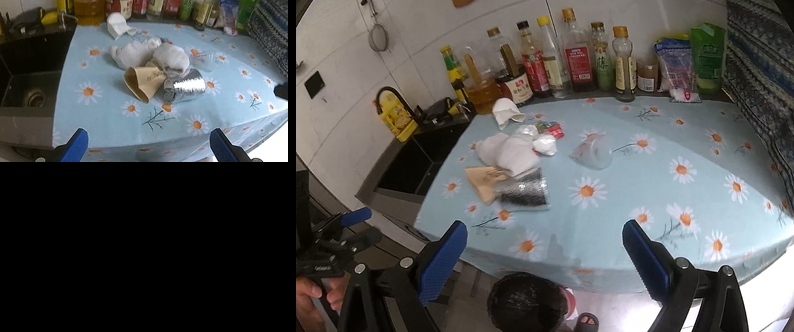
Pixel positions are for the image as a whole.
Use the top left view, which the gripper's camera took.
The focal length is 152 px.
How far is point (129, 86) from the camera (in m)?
0.31
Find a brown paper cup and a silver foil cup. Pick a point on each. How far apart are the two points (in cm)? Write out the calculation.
Brown paper cup: pixel (143, 83), depth ≈ 31.3 cm
Silver foil cup: pixel (186, 88), depth ≈ 30.7 cm
Offset across the image ≈ 8.9 cm
Depth offset = 31.3 - 30.7 = 0.6 cm
Straight-line distance = √(offset across the image² + depth offset²) = √(8.9² + 0.6²) = 8.9 cm
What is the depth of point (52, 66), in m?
0.54
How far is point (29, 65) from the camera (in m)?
0.50
